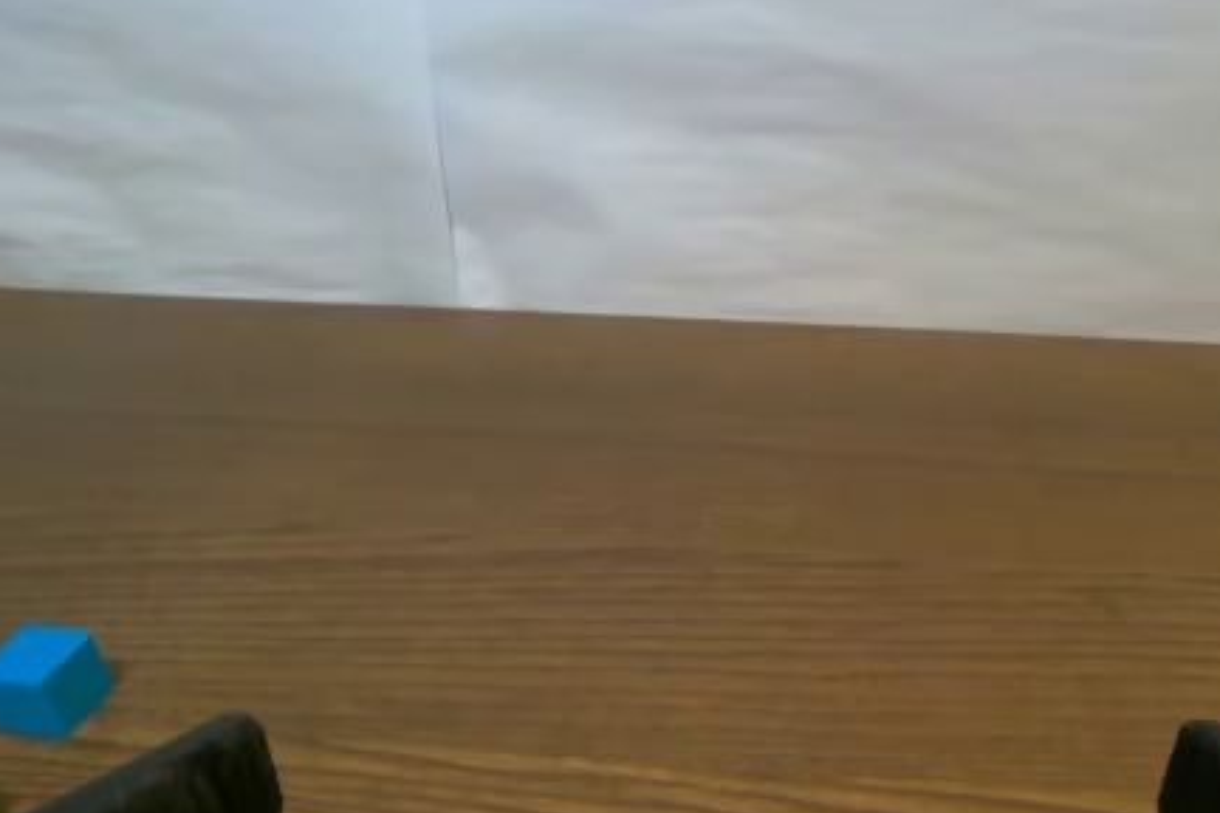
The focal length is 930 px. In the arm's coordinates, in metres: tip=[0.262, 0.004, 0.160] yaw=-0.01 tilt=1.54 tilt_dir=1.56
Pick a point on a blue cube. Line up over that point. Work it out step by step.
Blue cube: pixel (46, 678)
Where the gripper would land: below the picture
Error right in the picture: about -0.226 m
Error up in the picture: about 0.154 m
Picture right, in the arm's axes = (cos(yaw), sin(yaw)) = (cos(-0.01), sin(-0.01)) = (1.000, -0.010)
Picture up, in the arm's axes = (-sin(yaw), cos(yaw)) = (0.010, 1.000)
Move = error right * picture right + error up * picture up = -0.226 * (1.000, -0.010) + 0.154 * (0.010, 1.000) = (-0.224, 0.156) m
New position = tip + move = (0.262, 0.004) + (-0.224, 0.156) = (0.038, 0.160) m
Length of the move = sqrt((-0.224)^2 + 0.156^2) = 0.273 m
Lined up before moving (within 0.02 m)? 0.273 >= 0.02, so no
